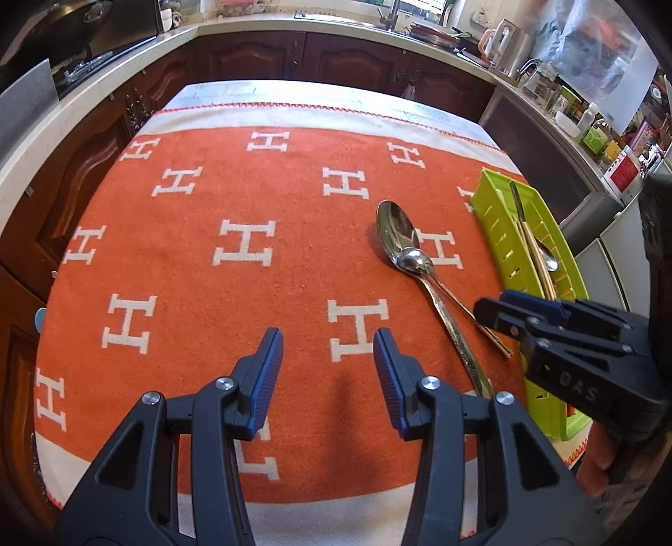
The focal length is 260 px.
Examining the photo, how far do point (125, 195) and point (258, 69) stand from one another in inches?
27.94

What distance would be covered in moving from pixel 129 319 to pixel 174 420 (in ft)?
0.422

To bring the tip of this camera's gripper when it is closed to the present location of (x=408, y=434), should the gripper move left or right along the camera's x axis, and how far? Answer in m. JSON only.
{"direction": "right", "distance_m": 0.025}

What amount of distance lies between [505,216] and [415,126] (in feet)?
0.769

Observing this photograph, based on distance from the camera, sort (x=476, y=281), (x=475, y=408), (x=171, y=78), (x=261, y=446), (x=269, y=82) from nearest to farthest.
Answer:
(x=475, y=408), (x=261, y=446), (x=476, y=281), (x=269, y=82), (x=171, y=78)

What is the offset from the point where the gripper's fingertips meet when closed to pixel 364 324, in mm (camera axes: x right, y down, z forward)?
(26, 8, 48)

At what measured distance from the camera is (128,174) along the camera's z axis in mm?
217

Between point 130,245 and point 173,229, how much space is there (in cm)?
4.4

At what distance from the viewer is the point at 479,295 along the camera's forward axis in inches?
8.25

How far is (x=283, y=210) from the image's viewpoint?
0.221 m

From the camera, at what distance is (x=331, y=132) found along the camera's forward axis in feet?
0.999

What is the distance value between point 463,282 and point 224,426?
21.9 cm

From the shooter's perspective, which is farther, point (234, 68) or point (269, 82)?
point (234, 68)

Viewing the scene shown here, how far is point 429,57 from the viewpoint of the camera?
2.079 feet

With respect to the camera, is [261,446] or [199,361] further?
[199,361]

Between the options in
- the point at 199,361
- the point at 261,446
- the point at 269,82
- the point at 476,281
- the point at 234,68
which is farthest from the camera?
the point at 234,68

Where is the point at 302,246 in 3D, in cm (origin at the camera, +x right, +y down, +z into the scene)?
(-2.1, -1.4, 20.4)

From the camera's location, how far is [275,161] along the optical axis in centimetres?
25.6

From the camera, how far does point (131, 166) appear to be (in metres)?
0.224

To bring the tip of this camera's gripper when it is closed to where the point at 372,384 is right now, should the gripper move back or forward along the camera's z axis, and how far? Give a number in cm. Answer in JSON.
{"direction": "forward", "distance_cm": 2.7}

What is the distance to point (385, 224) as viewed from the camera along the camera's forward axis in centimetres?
20.6

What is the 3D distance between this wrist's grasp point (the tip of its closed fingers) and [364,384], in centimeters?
5.7

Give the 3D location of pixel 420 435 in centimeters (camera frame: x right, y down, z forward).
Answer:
(2.9, 5.5, 6.6)

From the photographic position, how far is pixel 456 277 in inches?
8.47

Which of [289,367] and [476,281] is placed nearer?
[289,367]

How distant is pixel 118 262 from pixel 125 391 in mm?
108

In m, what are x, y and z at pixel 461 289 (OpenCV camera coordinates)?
(0.119, 0.022, 0.210)
